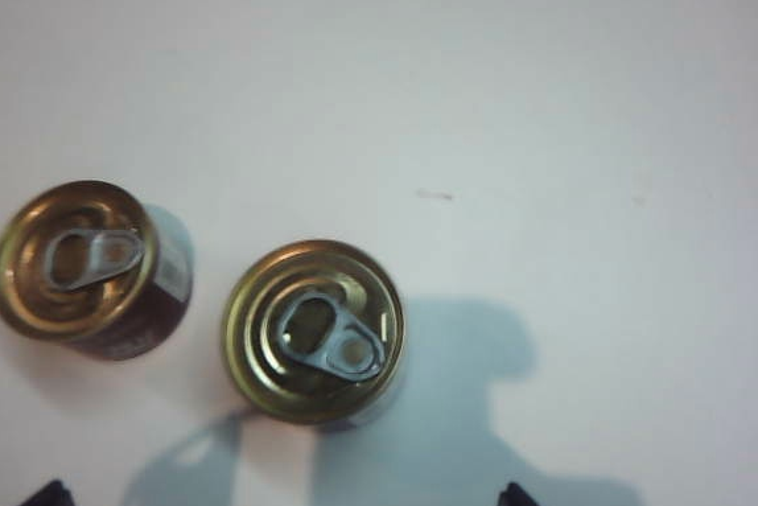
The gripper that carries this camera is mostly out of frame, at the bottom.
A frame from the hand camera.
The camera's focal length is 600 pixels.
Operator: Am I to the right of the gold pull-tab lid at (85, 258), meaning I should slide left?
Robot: yes
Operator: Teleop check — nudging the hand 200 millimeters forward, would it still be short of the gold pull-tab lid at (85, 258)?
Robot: no
